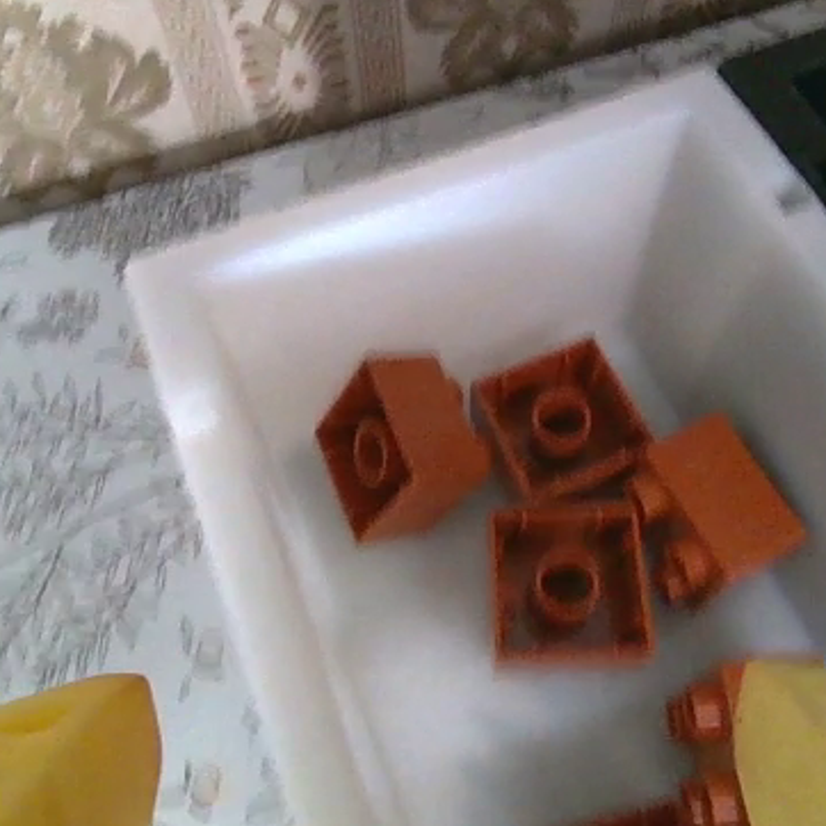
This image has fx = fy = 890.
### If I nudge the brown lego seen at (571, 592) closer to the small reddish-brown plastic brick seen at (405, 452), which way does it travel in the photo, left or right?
Left.

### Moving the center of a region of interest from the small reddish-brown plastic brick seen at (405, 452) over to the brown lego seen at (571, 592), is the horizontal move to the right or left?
Right.

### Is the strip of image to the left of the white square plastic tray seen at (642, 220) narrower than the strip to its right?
No.

